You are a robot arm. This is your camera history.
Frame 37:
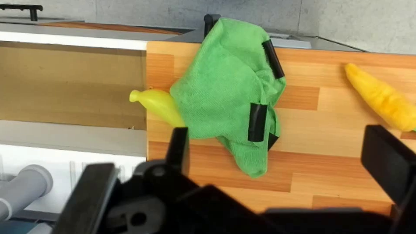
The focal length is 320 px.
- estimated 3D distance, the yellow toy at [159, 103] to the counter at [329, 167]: 23.9 centimeters.
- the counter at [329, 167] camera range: 42.3 centimeters.
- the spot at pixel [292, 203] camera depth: 44.6 centimeters.
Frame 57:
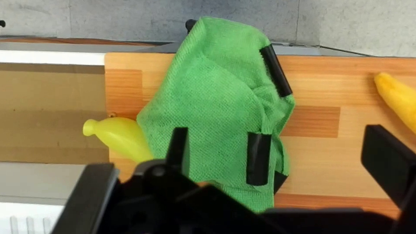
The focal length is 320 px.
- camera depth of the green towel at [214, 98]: 27.1 centimeters.
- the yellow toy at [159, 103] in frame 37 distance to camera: 41.3 centimeters.
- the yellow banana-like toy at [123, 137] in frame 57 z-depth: 30.4 centimeters.
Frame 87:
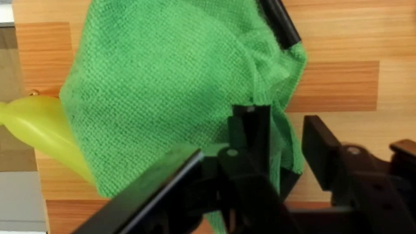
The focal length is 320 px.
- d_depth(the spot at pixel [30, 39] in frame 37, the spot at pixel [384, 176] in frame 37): 31.9 centimeters.
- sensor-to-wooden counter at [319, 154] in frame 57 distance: 30.1 centimeters.
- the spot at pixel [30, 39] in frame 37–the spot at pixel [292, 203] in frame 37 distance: 42.6 centimeters.
